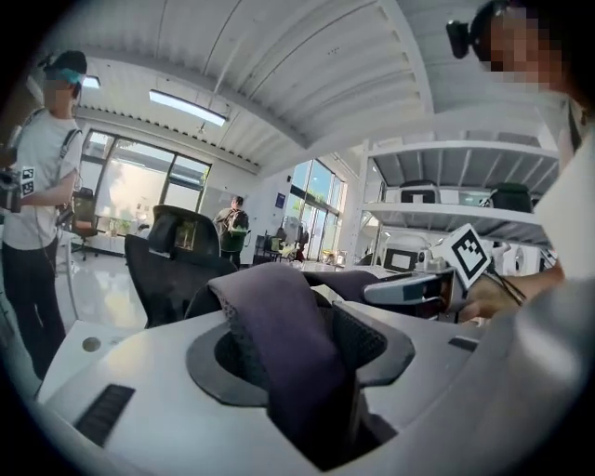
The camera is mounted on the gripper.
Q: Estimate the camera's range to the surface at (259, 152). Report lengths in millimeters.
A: 3047 millimeters
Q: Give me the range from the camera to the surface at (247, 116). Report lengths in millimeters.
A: 1868 millimeters
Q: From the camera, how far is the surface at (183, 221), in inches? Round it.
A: 16 inches
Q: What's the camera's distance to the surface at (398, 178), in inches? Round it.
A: 44 inches
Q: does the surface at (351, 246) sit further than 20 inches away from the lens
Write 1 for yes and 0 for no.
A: 1
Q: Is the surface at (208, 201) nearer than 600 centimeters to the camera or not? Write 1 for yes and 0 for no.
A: 1
